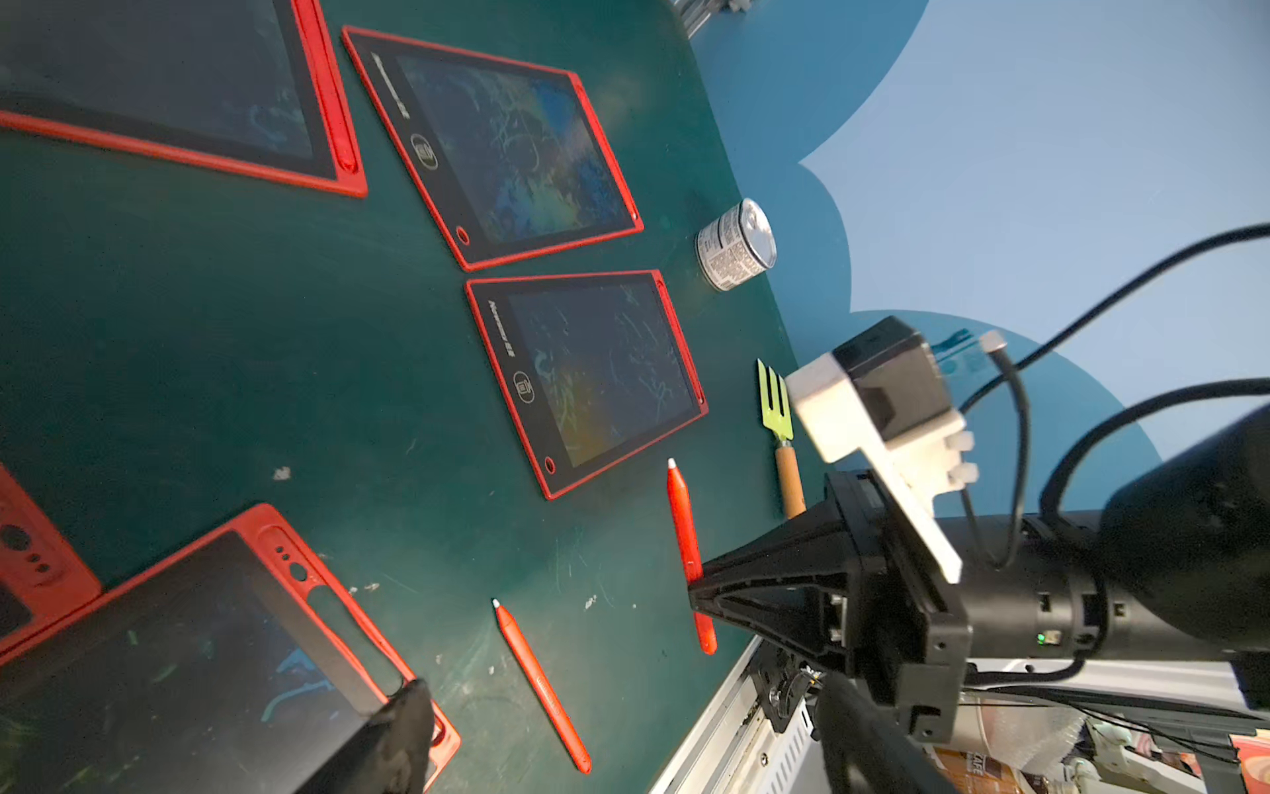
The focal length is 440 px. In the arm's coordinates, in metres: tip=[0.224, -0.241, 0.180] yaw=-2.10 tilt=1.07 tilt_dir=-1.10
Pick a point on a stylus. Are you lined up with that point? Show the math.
Stylus: pixel (509, 626)
Where the gripper would land if it went straight down: (378, 644)
Offset right in the picture ≈ 0.068 m
Offset up in the picture ≈ 0.005 m
Picture right, in the arm's axes = (cos(yaw), sin(yaw)) = (cos(-2.10), sin(-2.10)) = (-0.505, -0.863)
Picture up, in the arm's axes = (-sin(yaw), cos(yaw)) = (0.863, -0.505)
Move = offset right × picture right + offset up × picture up = 0.068 × (-0.505, -0.863) + 0.005 × (0.863, -0.505) = (-0.030, -0.061) m
Target = tip + move = (0.224, -0.241) + (-0.030, -0.061) = (0.194, -0.302) m
Length of the move = √((-0.030)² + (-0.061)²) = 0.068 m
Lined up (within 0.02 m)? 0.068 ≥ 0.02, so no
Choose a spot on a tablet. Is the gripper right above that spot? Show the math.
Tablet: pixel (491, 125)
Where the gripper would land if it went straight down: (378, 644)
Offset right in the picture ≈ 0.017 m
Offset up in the picture ≈ 0.320 m
Picture right, in the arm's axes = (cos(yaw), sin(yaw)) = (cos(-2.10), sin(-2.10)) = (-0.505, -0.863)
Picture up, in the arm's axes = (-sin(yaw), cos(yaw)) = (0.863, -0.505)
Move = offset right × picture right + offset up × picture up = 0.017 × (-0.505, -0.863) + 0.320 × (0.863, -0.505) = (0.268, -0.176) m
Target = tip + move = (0.224, -0.241) + (0.268, -0.176) = (0.492, -0.417) m
Length of the move = √(0.268² + (-0.176)²) = 0.321 m
Lined up (within 0.02 m)? 0.321 ≥ 0.02, so no
